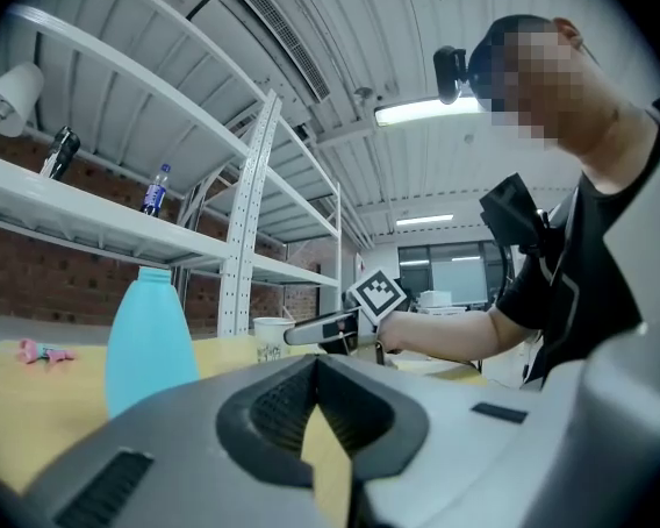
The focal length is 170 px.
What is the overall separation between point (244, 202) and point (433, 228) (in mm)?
5332

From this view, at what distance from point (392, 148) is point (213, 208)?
7.724ft

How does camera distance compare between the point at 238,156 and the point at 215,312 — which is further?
the point at 215,312

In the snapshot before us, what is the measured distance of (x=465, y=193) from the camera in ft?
9.452

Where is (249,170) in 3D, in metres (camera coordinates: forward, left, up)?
(0.603, 0.313, 0.372)

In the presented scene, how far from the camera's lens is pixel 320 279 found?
1.110 m

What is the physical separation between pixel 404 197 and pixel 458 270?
2829 mm

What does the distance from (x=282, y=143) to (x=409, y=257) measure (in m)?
4.912

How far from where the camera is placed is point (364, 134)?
5.772 ft

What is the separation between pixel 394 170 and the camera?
257.4cm

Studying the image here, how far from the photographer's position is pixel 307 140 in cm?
165.1

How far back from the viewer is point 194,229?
0.878 m

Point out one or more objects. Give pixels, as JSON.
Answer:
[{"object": "bottle", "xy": [152, 341]}]

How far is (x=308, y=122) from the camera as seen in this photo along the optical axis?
1.613 meters

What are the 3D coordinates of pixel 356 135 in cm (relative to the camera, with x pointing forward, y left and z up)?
(178.2, -32.0, 149.7)

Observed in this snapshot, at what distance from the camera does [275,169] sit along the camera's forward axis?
1.231 metres

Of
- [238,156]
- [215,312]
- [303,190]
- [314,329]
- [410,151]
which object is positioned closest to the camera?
[314,329]

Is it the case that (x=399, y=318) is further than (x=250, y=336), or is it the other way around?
(x=250, y=336)
